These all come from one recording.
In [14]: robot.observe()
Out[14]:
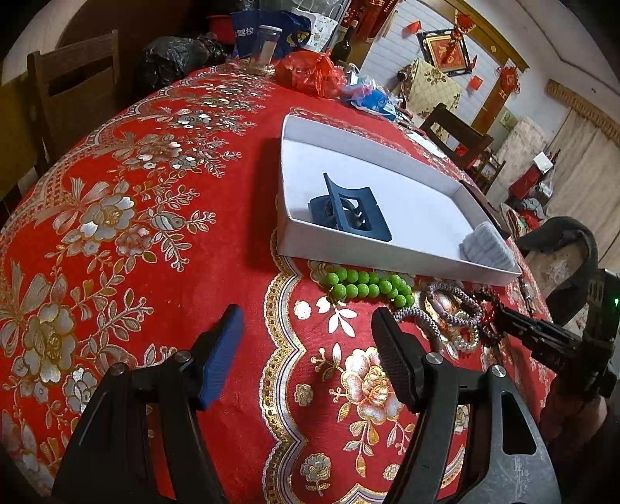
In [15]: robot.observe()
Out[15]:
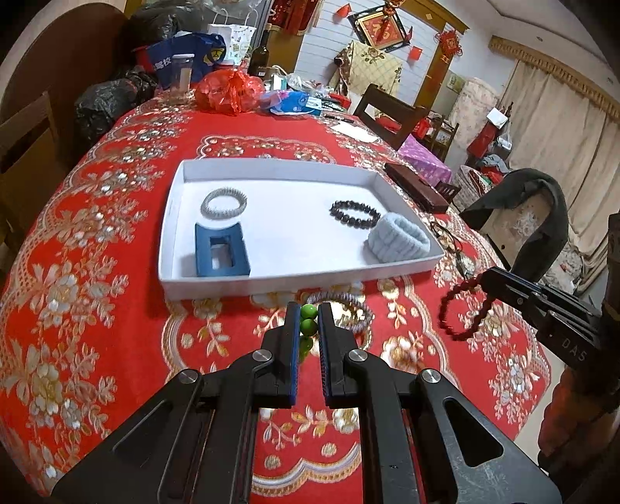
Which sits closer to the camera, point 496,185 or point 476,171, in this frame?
point 496,185
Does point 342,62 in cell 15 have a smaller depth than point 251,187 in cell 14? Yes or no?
No
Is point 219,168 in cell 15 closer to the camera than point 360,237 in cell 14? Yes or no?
No
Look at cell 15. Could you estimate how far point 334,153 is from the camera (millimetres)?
510
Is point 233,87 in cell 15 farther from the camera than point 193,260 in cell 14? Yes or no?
Yes
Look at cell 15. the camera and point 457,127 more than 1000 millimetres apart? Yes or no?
Yes
